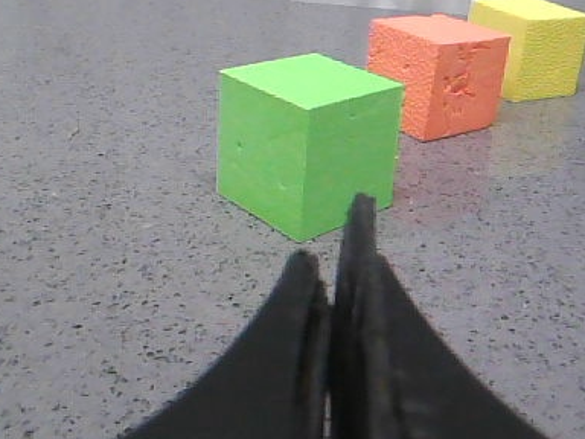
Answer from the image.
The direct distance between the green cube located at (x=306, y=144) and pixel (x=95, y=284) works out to 10 centimetres.
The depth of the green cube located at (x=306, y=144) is 30 centimetres.
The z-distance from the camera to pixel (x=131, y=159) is 39 centimetres.
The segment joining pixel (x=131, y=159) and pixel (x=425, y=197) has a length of 15 centimetres.
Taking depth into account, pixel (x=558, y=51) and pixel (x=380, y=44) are 15 centimetres apart.
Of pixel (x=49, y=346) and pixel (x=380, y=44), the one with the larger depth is pixel (x=380, y=44).
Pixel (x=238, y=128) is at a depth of 33 centimetres.
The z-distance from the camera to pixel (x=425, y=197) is 37 centimetres.
